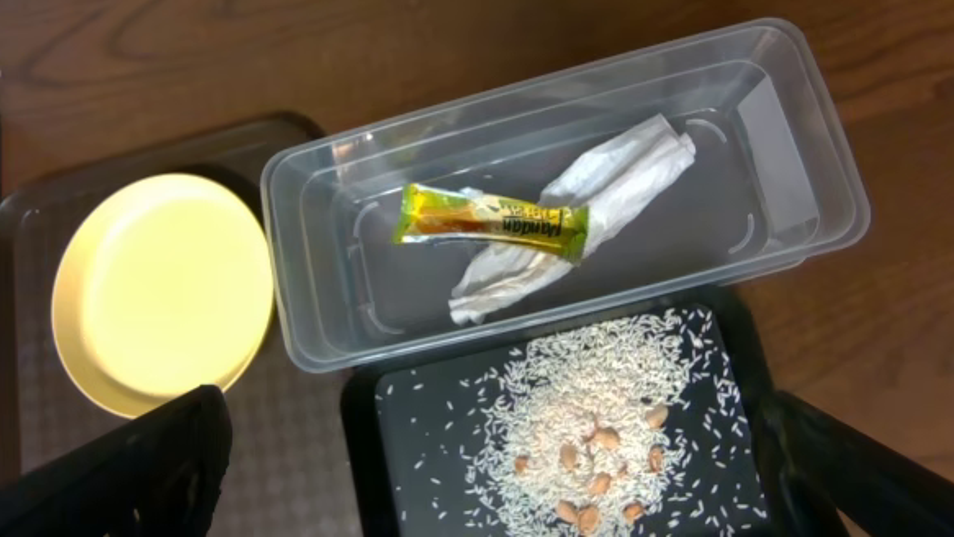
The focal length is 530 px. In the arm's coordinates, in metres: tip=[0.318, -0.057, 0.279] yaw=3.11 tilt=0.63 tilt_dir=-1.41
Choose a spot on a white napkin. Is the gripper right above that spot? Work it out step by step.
White napkin: pixel (622, 174)
Where the gripper would land: (543, 367)
Offset right in the picture ≈ 0.057 m
Offset up in the picture ≈ 0.130 m
Picture right, in the arm's axes = (cos(yaw), sin(yaw)) = (cos(3.11), sin(3.11)) = (-1.000, 0.032)
Picture up, in the arm's axes = (-sin(yaw), cos(yaw)) = (-0.032, -1.000)
Move = offset right × picture right + offset up × picture up = 0.057 × (-1.000, 0.032) + 0.130 × (-0.032, -1.000) = (-0.061, -0.128) m
Goal = tip + move = (0.318, -0.057) + (-0.061, -0.128) = (0.257, -0.185) m
Length of the move = √((-0.061)² + (-0.128)²) = 0.142 m
Lined up (within 0.02 m)? 0.142 ≥ 0.02, so no
